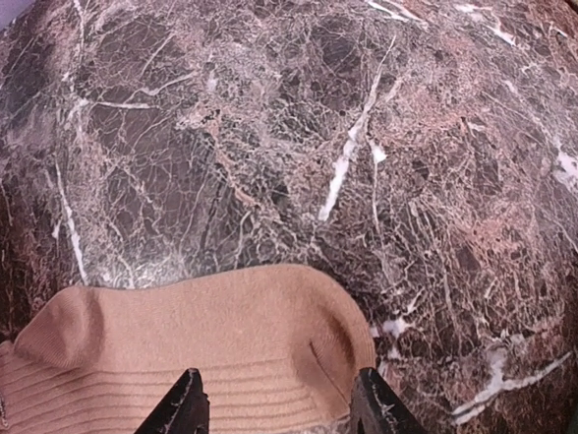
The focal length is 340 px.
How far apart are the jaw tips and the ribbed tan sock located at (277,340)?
About 4.8cm
